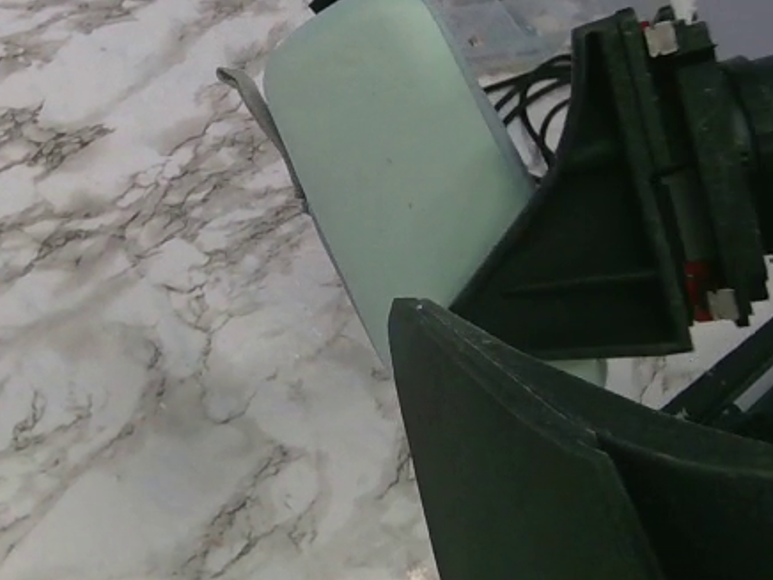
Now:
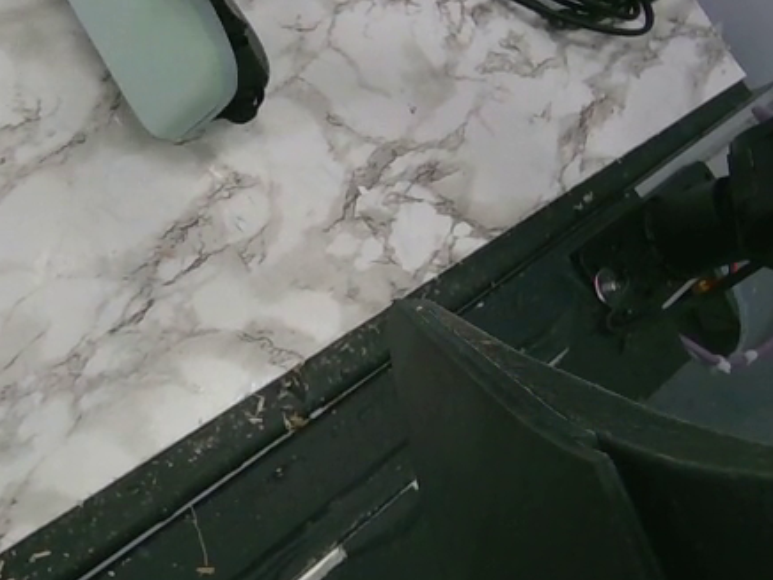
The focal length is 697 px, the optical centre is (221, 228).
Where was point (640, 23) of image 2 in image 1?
hidden
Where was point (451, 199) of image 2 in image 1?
hidden
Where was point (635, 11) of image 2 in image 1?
hidden
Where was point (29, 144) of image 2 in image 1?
[81, 442]
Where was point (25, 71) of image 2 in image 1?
[78, 369]
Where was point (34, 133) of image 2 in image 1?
[86, 430]
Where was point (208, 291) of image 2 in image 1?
out of view
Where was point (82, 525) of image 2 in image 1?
out of view
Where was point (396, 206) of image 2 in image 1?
hidden
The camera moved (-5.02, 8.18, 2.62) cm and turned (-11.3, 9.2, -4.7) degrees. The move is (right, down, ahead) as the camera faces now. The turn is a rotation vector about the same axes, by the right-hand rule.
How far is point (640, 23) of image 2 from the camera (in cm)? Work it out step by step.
Same point in image 1: hidden, so can't triangulate
Depth ≈ 63.6 cm
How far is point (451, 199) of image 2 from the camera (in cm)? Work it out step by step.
Same point in image 1: hidden, so can't triangulate
Depth ≈ 48.4 cm
